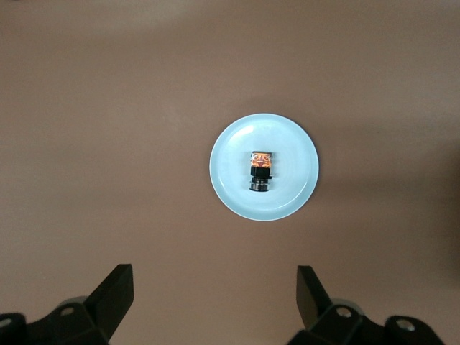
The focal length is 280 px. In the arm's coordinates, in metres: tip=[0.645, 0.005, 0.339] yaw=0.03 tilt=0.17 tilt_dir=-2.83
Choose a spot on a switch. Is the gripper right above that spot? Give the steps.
Switch: at (259, 172)
Spot straight below the gripper: (257, 186)
Offset right in the picture ~ 0.005 m
Offset up in the picture ~ 0.025 m
Picture right, in the arm's axes = (cos(yaw), sin(yaw)) = (cos(0.03), sin(0.03)) = (1.000, 0.030)
Picture up, in the arm's axes = (-sin(yaw), cos(yaw)) = (-0.030, 1.000)
Move = offset right * picture right + offset up * picture up = 0.005 * (1.000, 0.030) + 0.025 * (-0.030, 1.000) = (0.004, 0.025) m
Target = tip + move = (0.645, 0.005) + (0.004, 0.025) = (0.649, 0.030) m
Length of the move = sqrt(0.004**2 + 0.025**2) = 0.025 m
Lined up (within 0.02 m)? 0.025 >= 0.02, so no
